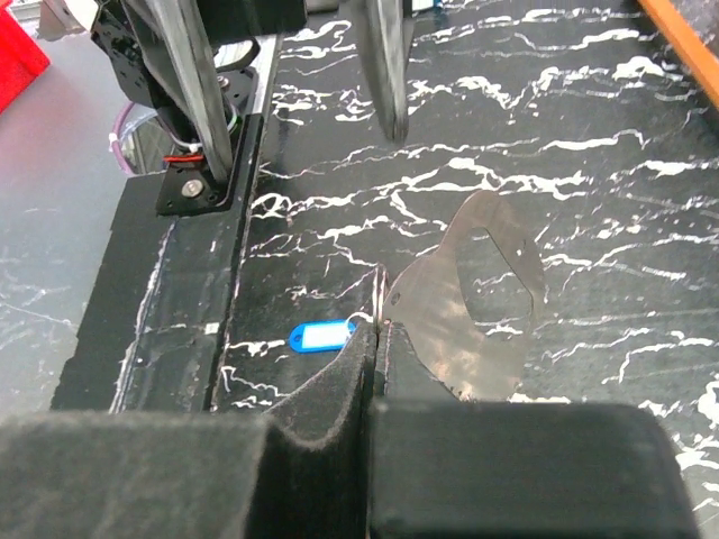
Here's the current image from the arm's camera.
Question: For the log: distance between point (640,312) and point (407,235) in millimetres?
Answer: ~176 mm

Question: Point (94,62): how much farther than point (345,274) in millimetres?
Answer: ~255 mm

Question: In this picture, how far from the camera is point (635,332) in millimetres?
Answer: ~300 mm

